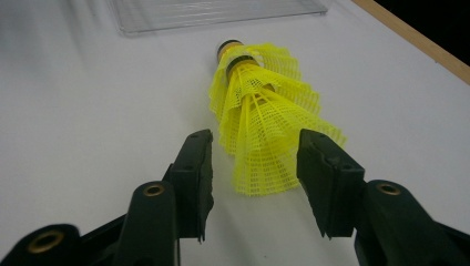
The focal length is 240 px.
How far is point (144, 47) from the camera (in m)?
0.216
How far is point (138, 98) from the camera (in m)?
0.182
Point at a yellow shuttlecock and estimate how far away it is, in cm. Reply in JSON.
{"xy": [265, 106], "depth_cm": 13.7}
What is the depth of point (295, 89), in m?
0.145
